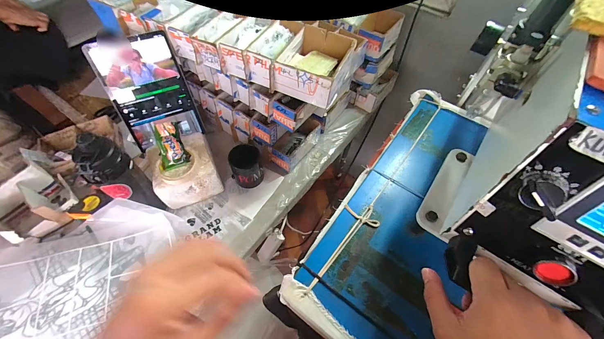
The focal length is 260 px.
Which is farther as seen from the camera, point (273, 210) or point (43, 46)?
point (43, 46)

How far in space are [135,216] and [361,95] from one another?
0.743 meters

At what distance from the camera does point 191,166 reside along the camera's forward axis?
59.5 cm

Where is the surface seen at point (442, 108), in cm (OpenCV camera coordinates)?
(35.1, -15.1, 64.0)

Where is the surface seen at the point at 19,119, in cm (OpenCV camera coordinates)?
(-107.4, -18.9, 97.8)

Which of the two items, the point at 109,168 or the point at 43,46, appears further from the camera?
the point at 43,46

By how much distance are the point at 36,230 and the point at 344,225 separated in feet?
2.287

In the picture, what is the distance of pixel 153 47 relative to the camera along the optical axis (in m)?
0.568

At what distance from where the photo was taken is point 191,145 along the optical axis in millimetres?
631

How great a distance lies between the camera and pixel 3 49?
87.4 centimetres

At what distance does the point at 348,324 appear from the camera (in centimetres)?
38.3

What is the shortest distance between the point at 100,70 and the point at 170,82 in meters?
0.132

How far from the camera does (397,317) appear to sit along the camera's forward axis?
1.272 feet

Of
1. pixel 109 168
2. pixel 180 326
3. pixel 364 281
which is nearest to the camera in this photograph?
pixel 180 326

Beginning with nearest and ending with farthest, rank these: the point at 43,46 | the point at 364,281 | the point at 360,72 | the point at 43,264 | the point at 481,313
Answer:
1. the point at 481,313
2. the point at 364,281
3. the point at 43,264
4. the point at 360,72
5. the point at 43,46

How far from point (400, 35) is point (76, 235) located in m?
1.045

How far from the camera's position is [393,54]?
85.2cm

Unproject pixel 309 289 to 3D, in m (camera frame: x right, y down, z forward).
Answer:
(0.013, 0.189, 0.404)

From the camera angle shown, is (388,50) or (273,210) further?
(388,50)

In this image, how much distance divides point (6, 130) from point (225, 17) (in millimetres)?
964

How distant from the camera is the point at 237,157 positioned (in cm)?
65.0

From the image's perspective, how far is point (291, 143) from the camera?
77.5cm

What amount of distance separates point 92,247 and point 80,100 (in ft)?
2.050
